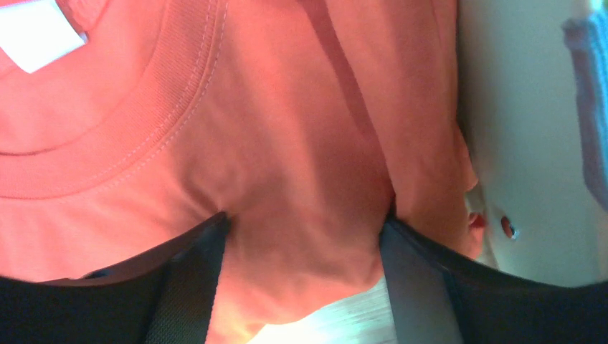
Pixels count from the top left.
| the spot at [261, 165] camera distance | 5 in |
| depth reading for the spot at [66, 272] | 6 in |
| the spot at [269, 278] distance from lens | 6 in |
